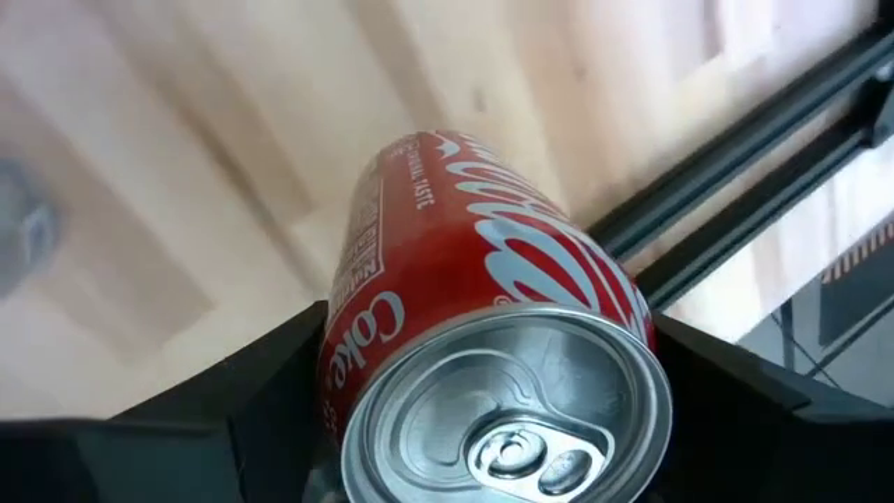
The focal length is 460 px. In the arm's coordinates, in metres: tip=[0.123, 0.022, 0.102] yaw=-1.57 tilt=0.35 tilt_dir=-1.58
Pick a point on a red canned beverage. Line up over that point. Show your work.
Red canned beverage: at (495, 391)
Where the gripper would land: (382, 204)
Gap right in the picture ≈ -0.014 m (measured in the arm's xy plane; from this camera angle, the point appears right of the landing spot)
Gap up in the picture ≈ 0.008 m (measured in the arm's xy plane; from this camera angle, the point appears below the landing spot)
Picture right, in the arm's axes = (cos(yaw), sin(yaw)) = (cos(-1.57), sin(-1.57)) = (0.001, -1.000)
Picture up, in the arm's axes = (-sin(yaw), cos(yaw)) = (1.000, 0.001)
Move = gap right * picture right + gap up * picture up = -0.014 * (0.001, -1.000) + 0.008 * (1.000, 0.001) = (0.008, 0.014) m
Goal = tip + move = (0.123, 0.022) + (0.008, 0.014) = (0.131, 0.036) m
Length of the move = sqrt(0.008^2 + 0.014^2) = 0.016 m
Lined up before moving (within 0.02 m)? 0.016 < 0.02, so yes
